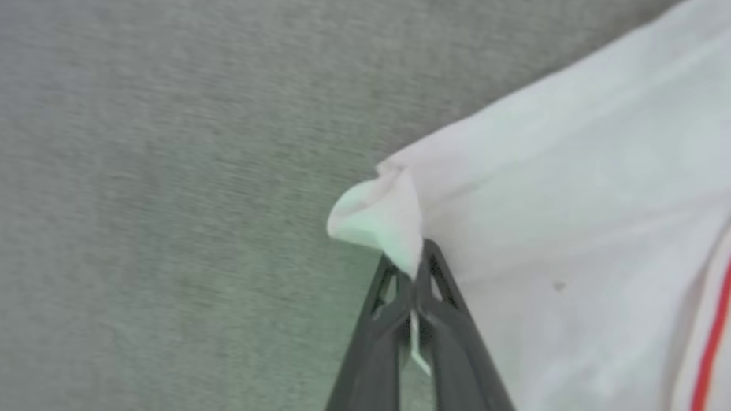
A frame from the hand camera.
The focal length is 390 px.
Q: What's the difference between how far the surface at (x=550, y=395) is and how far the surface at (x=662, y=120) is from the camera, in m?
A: approximately 0.02 m
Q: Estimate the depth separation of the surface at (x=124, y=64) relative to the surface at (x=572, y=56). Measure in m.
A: approximately 0.03 m
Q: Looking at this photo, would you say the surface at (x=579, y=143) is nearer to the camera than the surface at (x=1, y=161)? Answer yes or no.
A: yes
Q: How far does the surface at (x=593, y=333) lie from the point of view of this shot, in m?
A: approximately 0.10 m
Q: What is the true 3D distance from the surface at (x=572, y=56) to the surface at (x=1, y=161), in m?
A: approximately 0.18 m
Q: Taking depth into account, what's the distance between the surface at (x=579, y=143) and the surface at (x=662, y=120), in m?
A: approximately 0.02 m
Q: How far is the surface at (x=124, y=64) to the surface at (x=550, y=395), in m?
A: approximately 0.16 m
